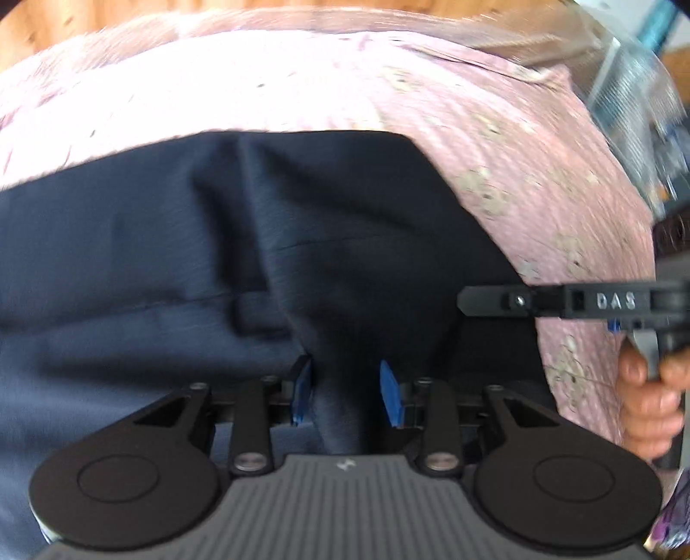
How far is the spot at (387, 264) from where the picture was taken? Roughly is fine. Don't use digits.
Eighteen centimetres
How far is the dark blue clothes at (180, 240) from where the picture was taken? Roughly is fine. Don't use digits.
Seventeen centimetres
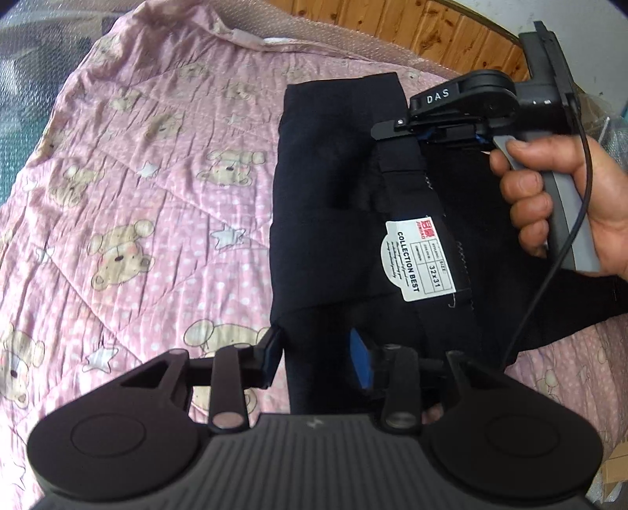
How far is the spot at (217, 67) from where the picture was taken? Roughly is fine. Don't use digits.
Thirty-eight centimetres
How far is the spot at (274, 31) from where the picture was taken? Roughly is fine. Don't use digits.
Forty-one centimetres
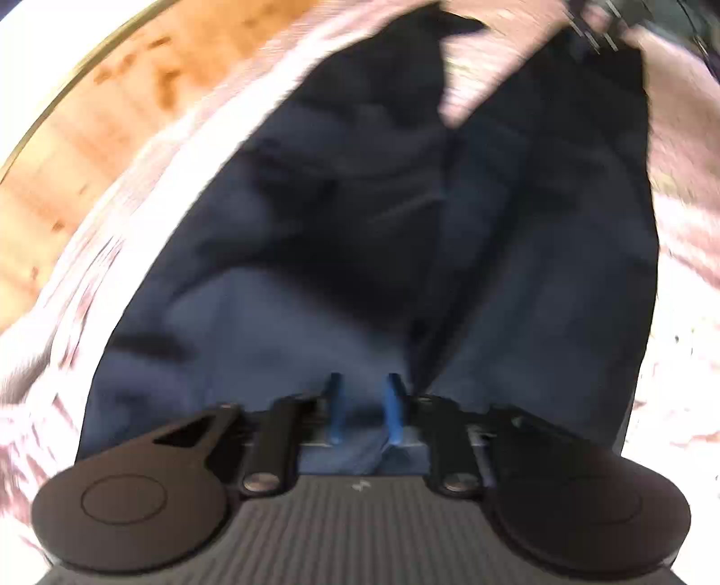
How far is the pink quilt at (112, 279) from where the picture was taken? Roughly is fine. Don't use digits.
Thirty-one centimetres
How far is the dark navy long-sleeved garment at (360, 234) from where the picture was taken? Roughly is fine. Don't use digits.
Twenty-five centimetres
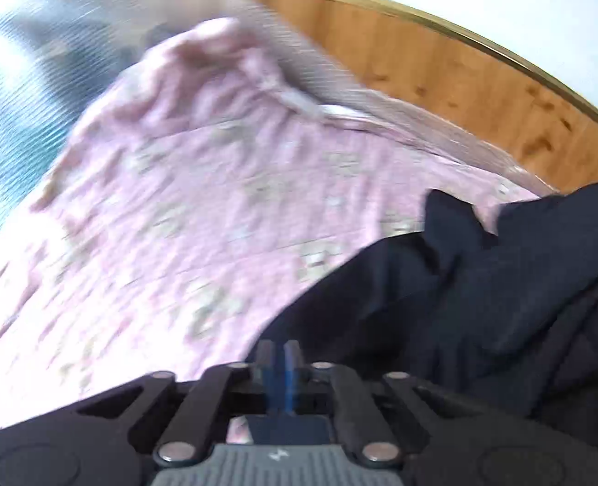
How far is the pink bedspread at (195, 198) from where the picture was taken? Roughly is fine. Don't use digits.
Forty-one centimetres
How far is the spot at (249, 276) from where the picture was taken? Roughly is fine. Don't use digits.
Thirty-four centimetres
